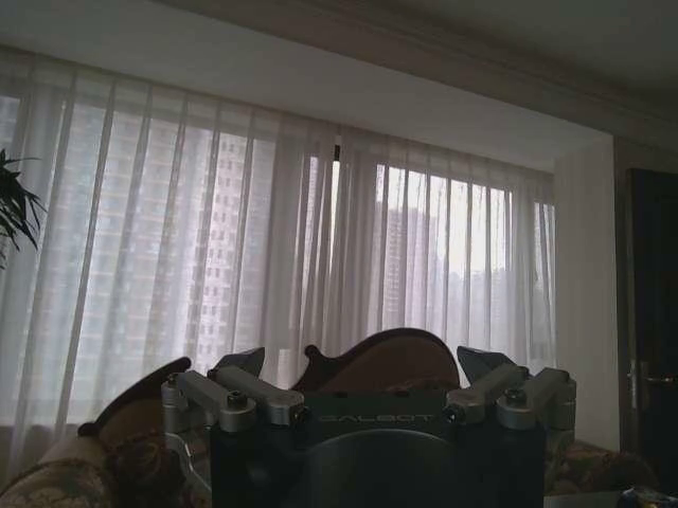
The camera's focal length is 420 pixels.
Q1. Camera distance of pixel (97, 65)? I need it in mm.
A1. 2093 mm

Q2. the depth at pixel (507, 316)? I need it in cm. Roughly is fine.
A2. 303 cm

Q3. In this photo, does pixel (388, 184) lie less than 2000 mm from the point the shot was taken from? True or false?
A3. false

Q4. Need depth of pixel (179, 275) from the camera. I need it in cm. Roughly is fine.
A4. 227 cm

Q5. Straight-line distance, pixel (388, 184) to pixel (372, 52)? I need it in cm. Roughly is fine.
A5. 109 cm

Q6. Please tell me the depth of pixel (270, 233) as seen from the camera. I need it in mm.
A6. 2485 mm

